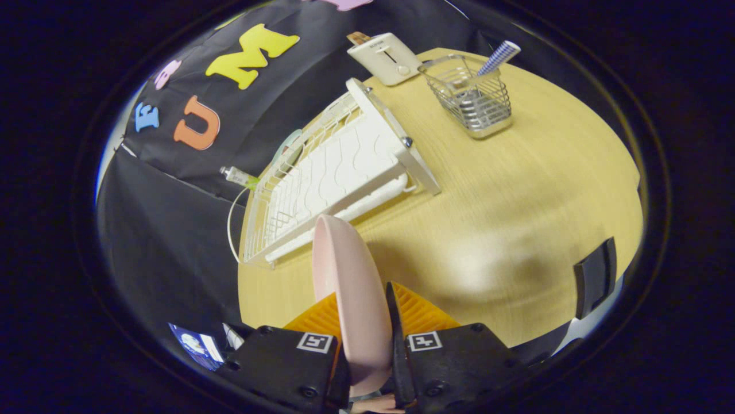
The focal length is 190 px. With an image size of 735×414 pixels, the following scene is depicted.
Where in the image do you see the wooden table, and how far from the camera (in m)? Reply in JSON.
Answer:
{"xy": [517, 201], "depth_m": 0.147}

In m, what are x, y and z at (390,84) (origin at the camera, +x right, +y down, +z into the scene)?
(0.044, -0.363, 0.348)

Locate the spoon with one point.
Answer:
(498,58)

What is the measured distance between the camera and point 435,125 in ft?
0.829

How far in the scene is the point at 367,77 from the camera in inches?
20.84

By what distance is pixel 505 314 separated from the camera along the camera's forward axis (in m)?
0.111

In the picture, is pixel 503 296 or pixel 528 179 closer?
pixel 503 296

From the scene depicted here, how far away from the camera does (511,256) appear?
0.439 feet

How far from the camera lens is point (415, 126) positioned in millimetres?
276

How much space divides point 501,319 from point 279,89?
914 millimetres

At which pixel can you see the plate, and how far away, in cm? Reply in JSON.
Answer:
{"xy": [350, 287], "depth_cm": 8.4}

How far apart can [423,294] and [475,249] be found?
7.6cm

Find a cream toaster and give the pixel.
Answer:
[386,58]

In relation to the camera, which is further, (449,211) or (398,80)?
(398,80)

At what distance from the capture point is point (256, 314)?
0.393 metres

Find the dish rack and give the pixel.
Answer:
(338, 172)

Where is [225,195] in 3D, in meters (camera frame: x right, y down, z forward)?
(-0.954, -0.123, 0.907)

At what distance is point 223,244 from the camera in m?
0.802

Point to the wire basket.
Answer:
(472, 98)

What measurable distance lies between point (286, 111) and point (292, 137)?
0.159m

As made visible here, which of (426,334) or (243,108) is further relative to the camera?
(243,108)

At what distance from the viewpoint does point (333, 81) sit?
524 mm

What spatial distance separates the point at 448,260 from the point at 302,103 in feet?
2.596
